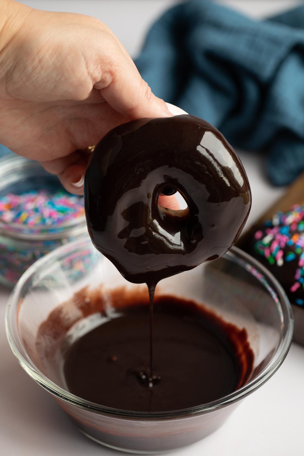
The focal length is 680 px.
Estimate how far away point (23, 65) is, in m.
0.35
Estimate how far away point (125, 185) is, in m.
0.33
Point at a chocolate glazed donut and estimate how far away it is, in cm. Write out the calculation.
Pixel: (156, 173)
Opposite edges: (98, 249), (229, 145)
Size in the image = √((229 - 98)² + (249 - 145)²) = 167 px
True size ≈ 8.2 cm
Distance = focal length × true size / size in the image = 680 × 8.2 / 167 = 33.4 cm
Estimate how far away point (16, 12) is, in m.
0.34
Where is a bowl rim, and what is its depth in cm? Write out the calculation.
Pixel: (148, 415)
Opposite edges: (7, 335), (285, 354)
Size in the image = √((285 - 7)² + (354 - 335)²) = 279 px
True size ≈ 15.0 cm
Distance = focal length × true size / size in the image = 680 × 15.0 / 279 = 36.6 cm
